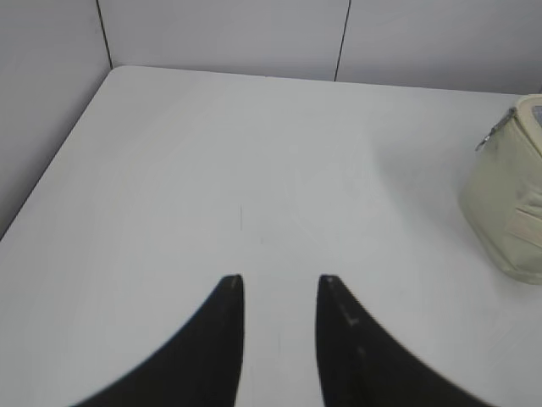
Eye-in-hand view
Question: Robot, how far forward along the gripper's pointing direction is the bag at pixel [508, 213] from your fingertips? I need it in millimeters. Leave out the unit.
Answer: 271

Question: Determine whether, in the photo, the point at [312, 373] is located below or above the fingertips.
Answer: below

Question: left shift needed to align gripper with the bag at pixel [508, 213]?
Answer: no

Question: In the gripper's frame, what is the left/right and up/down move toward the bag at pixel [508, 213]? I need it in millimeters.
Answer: right by 223, down by 88

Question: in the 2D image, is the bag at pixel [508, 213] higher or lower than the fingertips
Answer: higher

